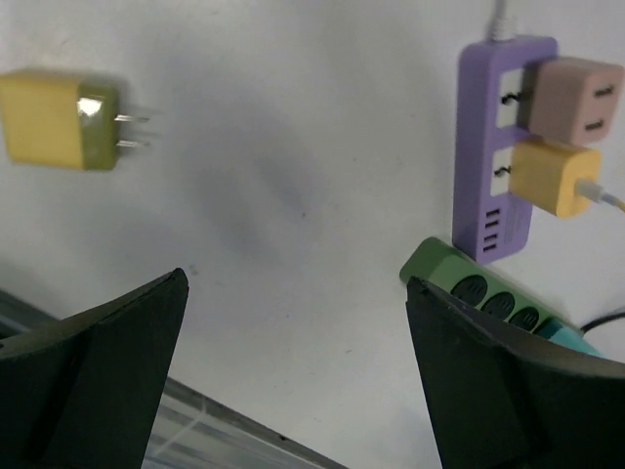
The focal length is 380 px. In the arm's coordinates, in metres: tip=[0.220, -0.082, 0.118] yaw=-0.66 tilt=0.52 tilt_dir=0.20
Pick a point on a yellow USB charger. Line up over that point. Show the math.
Yellow USB charger: pixel (62, 119)
Spot straight below the gripper: (241, 184)
Offset right in the image ≈ -0.084 m
Offset up in the image ≈ 0.051 m
Image right, in the arm's axes = (cos(yaw), sin(yaw)) = (cos(-0.66), sin(-0.66)) = (0.790, -0.613)
Image up, in the arm's axes = (-sin(yaw), cos(yaw)) = (0.613, 0.790)
Move = offset right × image right + offset up × image up = -0.084 × (0.790, -0.613) + 0.051 × (0.613, 0.790) = (-0.035, 0.092) m
New position = tip + move = (0.220, -0.082) + (-0.035, 0.092) = (0.185, 0.010) m
Distance to move = √((-0.035)² + 0.092²) = 0.098 m
Already lined up (within 0.02 m)? 0.098 ≥ 0.02, so no
